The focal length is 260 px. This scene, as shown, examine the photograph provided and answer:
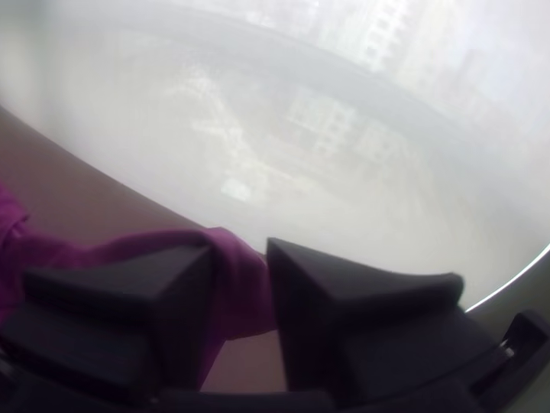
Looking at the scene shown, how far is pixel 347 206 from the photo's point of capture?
0.486 meters

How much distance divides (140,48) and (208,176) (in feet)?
0.976

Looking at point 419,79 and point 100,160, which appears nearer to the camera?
point 419,79

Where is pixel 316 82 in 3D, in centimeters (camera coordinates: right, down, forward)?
(7.0, -19.3, 37.8)

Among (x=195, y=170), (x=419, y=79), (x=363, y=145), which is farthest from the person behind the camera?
(x=195, y=170)

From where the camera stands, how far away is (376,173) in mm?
436

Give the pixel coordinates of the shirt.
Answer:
(241, 295)

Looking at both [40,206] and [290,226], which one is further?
[290,226]

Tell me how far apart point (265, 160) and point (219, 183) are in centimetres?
11.6

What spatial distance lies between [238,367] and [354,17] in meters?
0.481

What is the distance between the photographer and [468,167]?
37.0 centimetres

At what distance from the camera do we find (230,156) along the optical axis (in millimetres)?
487

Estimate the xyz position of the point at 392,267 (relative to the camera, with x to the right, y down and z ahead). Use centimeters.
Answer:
(26.4, 14.1, 53.9)

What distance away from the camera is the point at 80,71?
1.409ft

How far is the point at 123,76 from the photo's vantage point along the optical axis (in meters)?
0.426

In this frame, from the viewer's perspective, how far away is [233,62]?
1.260 ft

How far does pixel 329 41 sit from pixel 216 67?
195mm

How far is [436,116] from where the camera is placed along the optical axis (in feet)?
1.159
